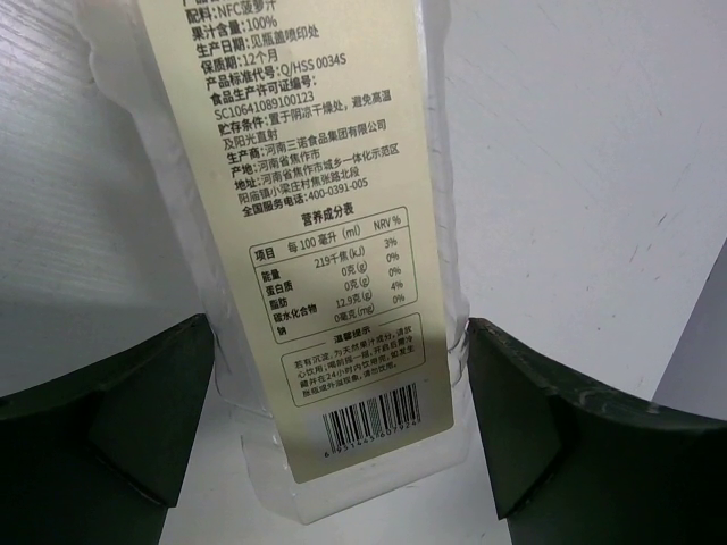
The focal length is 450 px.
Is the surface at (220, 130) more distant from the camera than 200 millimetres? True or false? false
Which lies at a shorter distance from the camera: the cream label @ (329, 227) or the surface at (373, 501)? the cream label @ (329, 227)
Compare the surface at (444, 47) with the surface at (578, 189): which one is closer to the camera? the surface at (444, 47)
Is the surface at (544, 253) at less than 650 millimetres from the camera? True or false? true
